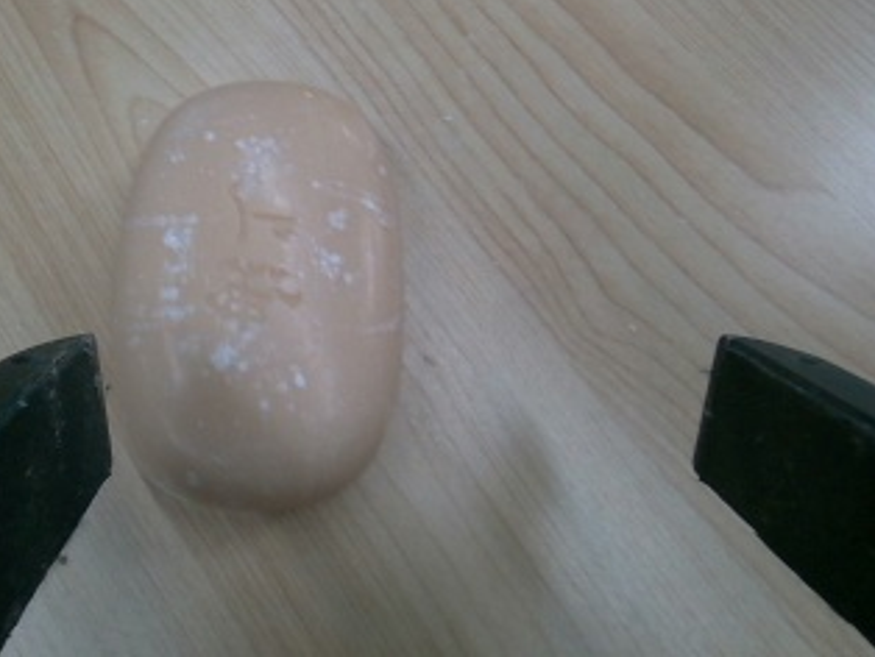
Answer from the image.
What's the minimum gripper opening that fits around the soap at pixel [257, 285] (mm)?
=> 54
